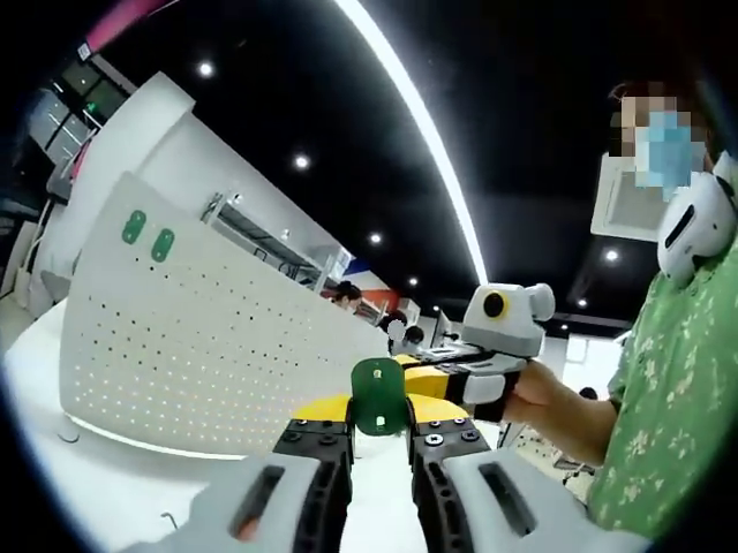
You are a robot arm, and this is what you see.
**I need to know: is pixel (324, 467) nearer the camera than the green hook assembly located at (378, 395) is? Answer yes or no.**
yes

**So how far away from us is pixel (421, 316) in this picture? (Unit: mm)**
It's about 6292 mm away.

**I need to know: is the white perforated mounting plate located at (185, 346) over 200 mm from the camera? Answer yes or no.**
yes

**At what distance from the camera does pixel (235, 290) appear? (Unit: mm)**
I'd say 326 mm.

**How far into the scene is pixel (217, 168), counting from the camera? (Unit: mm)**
Approximately 2117 mm.

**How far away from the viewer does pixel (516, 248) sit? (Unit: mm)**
It's about 3147 mm away.

